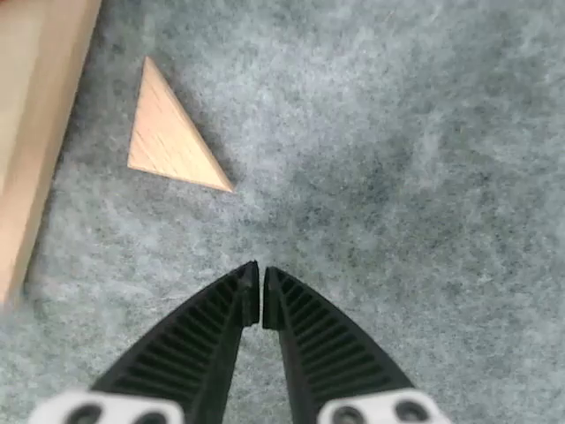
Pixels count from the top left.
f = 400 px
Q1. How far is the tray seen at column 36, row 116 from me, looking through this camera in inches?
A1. 4.9

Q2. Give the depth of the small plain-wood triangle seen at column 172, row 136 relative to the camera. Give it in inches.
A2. 5.0

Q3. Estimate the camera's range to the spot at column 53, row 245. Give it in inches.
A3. 5.4

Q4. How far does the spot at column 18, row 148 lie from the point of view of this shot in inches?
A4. 5.0

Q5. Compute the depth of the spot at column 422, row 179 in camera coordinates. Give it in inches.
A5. 5.4

